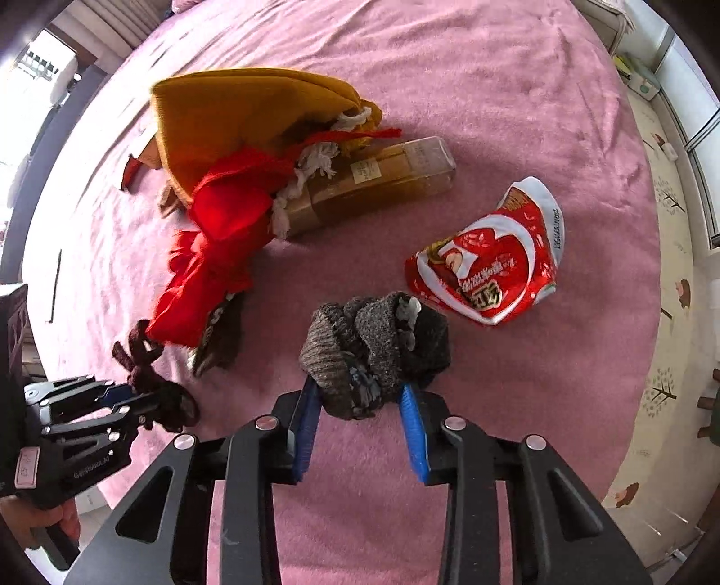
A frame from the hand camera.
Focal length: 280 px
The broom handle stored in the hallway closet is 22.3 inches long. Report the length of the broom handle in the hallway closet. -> 22.3 inches
what depth is the surface at [387, 514] at
Give it in centimeters. Number only. -> 13.6
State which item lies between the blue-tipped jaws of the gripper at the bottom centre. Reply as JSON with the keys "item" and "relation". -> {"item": "dark grey knitted bundle", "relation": "between the blue-tipped jaws"}
Given the floppy mustard-yellow knit cloth @ [233, 112] and the surface at [537, 363], return the one closer to the camera. -> floppy mustard-yellow knit cloth @ [233, 112]
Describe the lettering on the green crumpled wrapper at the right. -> The crumpled wrapper at the right is red and white, not green, and it has white and gold lettering.
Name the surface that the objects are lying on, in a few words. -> A bed-like surface covered in pink fabric
